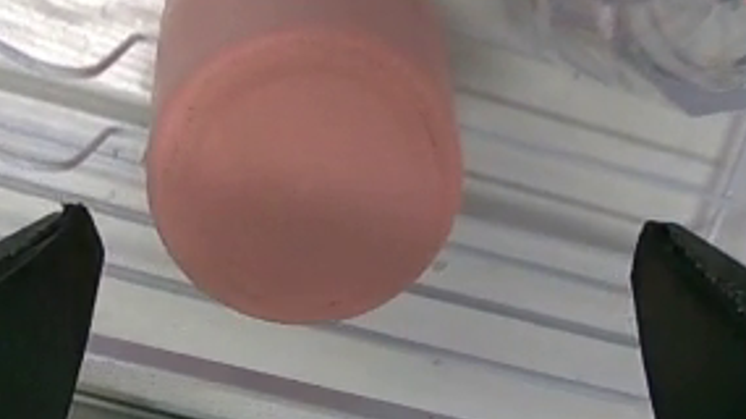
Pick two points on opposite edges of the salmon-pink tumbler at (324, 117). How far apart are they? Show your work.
Real size ≈ 5.5 cm
Edges: (155, 117), (454, 117)
Size in pixels = 454 − 155 = 299 px
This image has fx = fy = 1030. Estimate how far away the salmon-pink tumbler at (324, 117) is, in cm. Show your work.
Depth = focal length × real size / size in pixels = 1030 × 5.5 / 299 = 18.9 cm
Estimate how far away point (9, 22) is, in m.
0.34
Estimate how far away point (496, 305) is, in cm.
38.0
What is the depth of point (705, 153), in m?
0.37
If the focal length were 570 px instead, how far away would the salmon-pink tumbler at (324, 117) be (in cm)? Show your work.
Depth = focal length × real size / size in pixels = 570 × 5.5 / 299 = 10.5 cm
